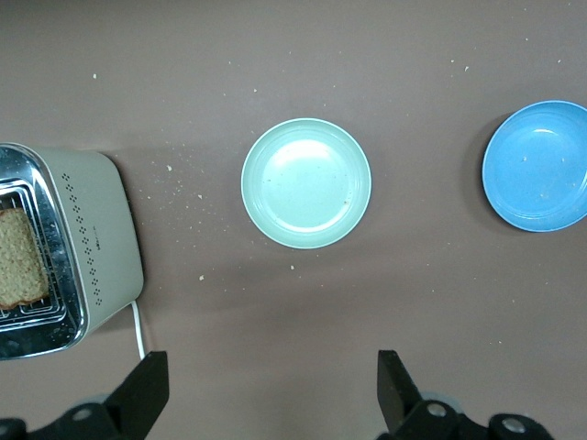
(1) How far ahead of your fingertips is the plate at x=306, y=173, counting only the way the gripper faces in inches? Answer in JSON.
Solution: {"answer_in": 15.8}
(2) Can you tell me the distance from the gripper's fingers to the browned bread slice at x=23, y=277 in inches? Answer in JSON.
Solution: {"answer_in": 15.2}
(3) To center the gripper on the plate at x=306, y=173, go left or right? Answer in JSON.
Solution: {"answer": "right"}
(4) Check the wrist cam and decide if the hand goes up or down to aim at the plate at x=306, y=173. Answer in JSON.
Solution: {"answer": "up"}
